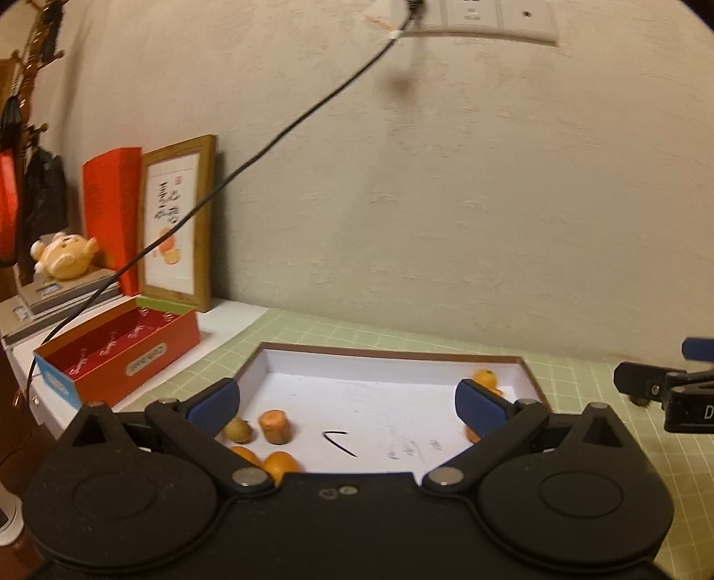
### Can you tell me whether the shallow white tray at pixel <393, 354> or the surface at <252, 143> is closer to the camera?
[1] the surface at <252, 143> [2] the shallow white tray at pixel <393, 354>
2

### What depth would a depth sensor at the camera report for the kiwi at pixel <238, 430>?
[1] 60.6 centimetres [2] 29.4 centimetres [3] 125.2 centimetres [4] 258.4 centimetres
2

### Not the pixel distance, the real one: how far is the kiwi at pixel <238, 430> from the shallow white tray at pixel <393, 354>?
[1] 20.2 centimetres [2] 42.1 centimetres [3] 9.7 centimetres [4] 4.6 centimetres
1

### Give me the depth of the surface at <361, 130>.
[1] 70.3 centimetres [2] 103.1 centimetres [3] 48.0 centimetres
3

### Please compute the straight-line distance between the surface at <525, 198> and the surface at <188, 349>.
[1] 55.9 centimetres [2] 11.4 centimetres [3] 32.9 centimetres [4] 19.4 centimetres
1

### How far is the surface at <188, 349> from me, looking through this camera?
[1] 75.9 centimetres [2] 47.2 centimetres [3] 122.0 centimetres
2

